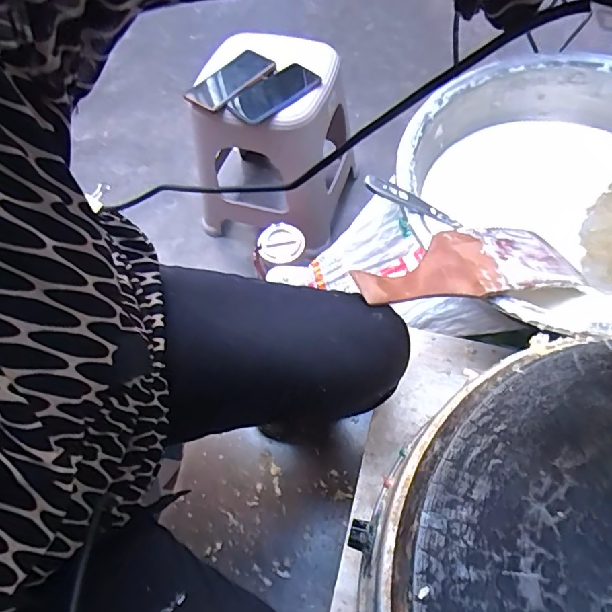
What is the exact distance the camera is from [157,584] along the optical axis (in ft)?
1.332

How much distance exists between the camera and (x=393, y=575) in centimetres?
41.5

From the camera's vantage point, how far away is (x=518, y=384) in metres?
0.475

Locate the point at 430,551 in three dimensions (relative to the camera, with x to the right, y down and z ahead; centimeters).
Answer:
(10.1, 20.0, 40.6)

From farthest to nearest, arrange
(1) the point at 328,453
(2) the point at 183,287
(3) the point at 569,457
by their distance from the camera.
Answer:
(1) the point at 328,453, (2) the point at 183,287, (3) the point at 569,457

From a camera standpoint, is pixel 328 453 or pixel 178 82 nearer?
pixel 328 453

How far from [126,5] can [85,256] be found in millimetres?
124

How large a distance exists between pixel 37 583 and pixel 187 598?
0.395 ft

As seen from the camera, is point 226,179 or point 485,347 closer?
point 485,347

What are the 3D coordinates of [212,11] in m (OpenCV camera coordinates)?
(-0.326, -1.023, 1.732)

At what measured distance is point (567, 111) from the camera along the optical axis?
2.621ft

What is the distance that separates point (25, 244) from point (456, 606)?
1.275 feet

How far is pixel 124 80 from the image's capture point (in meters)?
1.524

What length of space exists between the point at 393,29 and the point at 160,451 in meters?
1.488

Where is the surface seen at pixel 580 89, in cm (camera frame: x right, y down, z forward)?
(42.7, -33.8, 77.5)

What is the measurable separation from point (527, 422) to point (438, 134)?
48.6cm

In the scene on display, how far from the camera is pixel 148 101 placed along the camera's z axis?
144.9cm

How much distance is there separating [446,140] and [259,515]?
0.685 m

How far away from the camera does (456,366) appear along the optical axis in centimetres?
66.6

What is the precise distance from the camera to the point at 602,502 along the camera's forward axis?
405mm

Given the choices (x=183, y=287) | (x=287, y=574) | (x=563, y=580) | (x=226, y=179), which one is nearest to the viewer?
(x=563, y=580)

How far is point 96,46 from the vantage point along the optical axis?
0.800 ft

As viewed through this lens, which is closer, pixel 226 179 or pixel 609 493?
pixel 609 493
